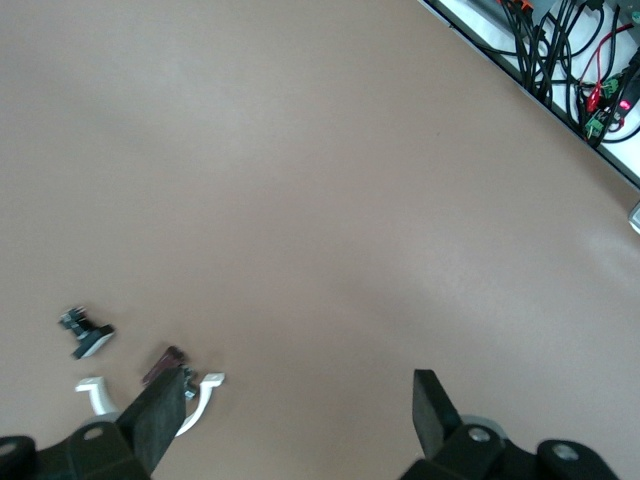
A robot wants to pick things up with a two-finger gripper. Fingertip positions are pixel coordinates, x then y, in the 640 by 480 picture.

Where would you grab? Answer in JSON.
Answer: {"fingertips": [[194, 390], [216, 401]]}

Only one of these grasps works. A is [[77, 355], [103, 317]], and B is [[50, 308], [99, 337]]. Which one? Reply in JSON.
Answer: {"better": "A", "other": "finger_hits_object"}

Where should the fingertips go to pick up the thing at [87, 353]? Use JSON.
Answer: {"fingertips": [[85, 364], [93, 309]]}

